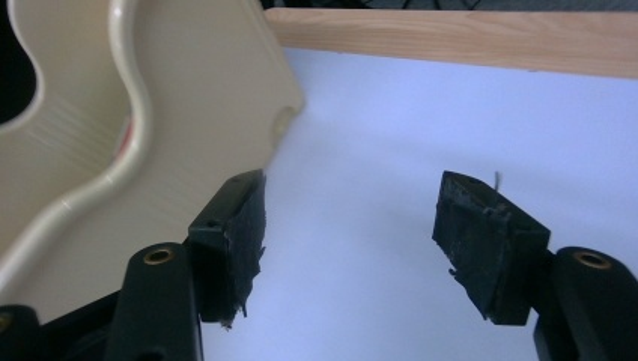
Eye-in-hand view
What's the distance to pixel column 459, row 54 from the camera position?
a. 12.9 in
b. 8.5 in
a
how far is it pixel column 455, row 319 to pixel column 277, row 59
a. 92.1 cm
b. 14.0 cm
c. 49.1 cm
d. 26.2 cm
d
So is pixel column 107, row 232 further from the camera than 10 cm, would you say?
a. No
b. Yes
b
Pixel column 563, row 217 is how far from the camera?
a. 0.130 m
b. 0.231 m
b
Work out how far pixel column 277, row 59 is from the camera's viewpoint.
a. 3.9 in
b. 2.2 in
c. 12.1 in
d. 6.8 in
c
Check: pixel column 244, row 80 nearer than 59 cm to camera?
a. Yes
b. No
a
